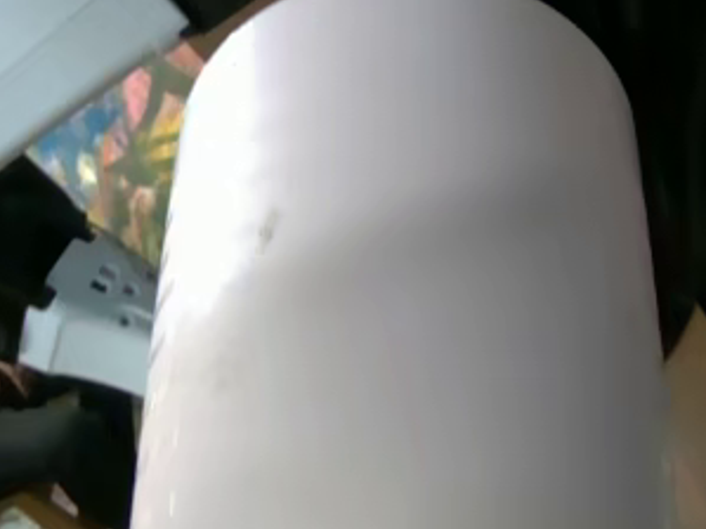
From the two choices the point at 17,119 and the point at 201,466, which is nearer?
the point at 201,466

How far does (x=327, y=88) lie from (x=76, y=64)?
21.4cm

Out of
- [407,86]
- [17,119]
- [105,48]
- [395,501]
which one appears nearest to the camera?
[395,501]

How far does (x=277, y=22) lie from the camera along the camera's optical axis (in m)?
0.101

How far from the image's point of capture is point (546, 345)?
0.076 metres

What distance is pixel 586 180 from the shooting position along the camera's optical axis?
0.295 feet

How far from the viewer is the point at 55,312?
1.222ft

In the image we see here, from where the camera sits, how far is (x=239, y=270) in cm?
8.4

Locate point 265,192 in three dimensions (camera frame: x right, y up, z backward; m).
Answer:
(-0.010, 0.008, -0.087)

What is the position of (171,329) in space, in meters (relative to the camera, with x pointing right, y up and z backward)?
(-0.021, -0.008, -0.090)

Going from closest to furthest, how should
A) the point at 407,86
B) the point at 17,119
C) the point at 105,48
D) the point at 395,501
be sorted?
the point at 395,501 < the point at 407,86 < the point at 105,48 < the point at 17,119

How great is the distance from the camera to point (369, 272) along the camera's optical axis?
0.078 meters

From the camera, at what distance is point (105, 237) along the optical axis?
41.4cm

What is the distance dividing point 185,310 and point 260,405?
1.8 centimetres

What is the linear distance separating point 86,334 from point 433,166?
329 mm

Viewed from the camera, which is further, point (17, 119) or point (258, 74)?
point (17, 119)

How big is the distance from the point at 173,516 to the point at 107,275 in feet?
1.117

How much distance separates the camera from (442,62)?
3.56 inches

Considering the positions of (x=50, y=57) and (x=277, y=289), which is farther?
(x=50, y=57)

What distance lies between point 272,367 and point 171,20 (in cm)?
20.6

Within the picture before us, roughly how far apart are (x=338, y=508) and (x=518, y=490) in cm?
1.7

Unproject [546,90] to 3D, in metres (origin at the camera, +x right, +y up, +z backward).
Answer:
(0.024, 0.021, -0.093)

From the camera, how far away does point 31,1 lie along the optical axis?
0.860ft
